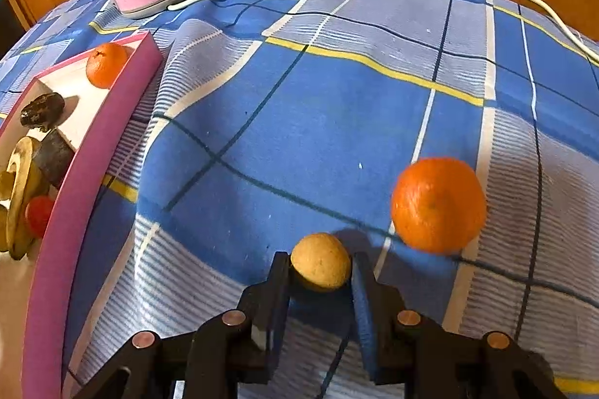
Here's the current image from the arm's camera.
Pick the farther one: the small tan round fruit at column 320, row 260 or the blue checked tablecloth at column 326, row 113. It's the blue checked tablecloth.
For my lab report, what is the width of the small tan round fruit at column 320, row 260? Around 0.02 metres across.
How far are the small tan round fruit at column 320, row 260 and the blue checked tablecloth at column 326, row 113 from each other? 0.09 metres
